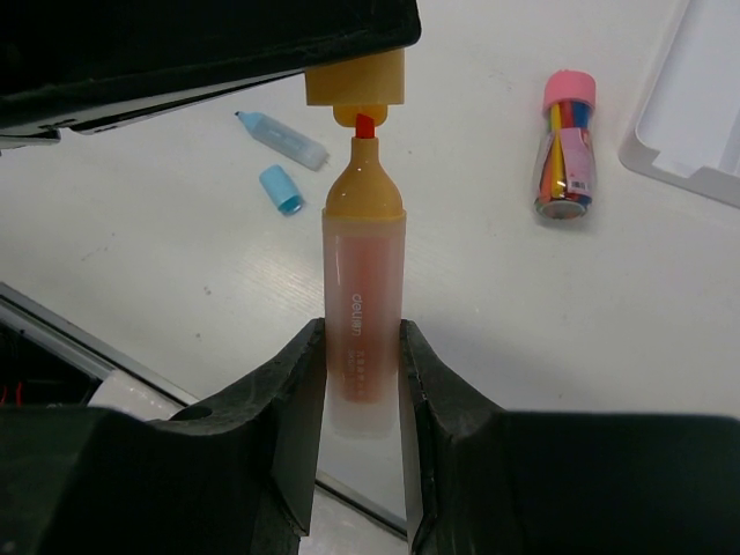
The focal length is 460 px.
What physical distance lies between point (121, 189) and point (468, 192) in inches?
13.21

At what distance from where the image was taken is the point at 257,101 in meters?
0.451

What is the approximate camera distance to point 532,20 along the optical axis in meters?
0.441

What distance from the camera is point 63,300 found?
41.9 cm

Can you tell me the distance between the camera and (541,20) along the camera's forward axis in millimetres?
439

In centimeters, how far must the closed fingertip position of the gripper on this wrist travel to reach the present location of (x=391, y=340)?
1.4

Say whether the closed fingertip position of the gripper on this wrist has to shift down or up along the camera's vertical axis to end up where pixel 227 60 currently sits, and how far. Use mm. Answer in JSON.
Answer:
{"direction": "up", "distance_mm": 56}

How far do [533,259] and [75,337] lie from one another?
1.352 ft

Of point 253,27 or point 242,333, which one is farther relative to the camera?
point 242,333

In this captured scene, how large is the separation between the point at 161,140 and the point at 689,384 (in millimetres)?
517

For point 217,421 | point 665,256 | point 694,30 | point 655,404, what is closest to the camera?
point 217,421

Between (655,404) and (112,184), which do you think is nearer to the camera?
(655,404)

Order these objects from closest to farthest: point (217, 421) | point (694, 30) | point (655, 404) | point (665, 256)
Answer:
1. point (217, 421)
2. point (655, 404)
3. point (665, 256)
4. point (694, 30)

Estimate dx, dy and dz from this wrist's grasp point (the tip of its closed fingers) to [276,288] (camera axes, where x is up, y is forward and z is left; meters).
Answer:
(0.006, 0.249, 0.085)

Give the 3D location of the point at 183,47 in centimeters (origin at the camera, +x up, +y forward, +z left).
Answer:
(3.7, 7.4, 3.2)

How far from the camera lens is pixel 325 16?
85 mm

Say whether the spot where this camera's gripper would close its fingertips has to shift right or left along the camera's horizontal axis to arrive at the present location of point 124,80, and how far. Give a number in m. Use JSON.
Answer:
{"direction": "left", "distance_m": 0.033}

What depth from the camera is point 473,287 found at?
37.8cm

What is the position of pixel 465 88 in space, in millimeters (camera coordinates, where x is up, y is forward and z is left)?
(176, 429, -81)

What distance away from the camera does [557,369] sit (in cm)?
35.4

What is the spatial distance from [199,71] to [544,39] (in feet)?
1.469

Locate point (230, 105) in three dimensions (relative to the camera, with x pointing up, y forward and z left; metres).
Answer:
(0.169, 0.454, 0.150)

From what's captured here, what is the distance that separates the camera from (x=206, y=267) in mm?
411

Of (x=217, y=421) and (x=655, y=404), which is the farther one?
(x=655, y=404)

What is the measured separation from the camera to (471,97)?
42.5 cm

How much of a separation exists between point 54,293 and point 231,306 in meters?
0.178

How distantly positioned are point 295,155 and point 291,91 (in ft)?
0.252
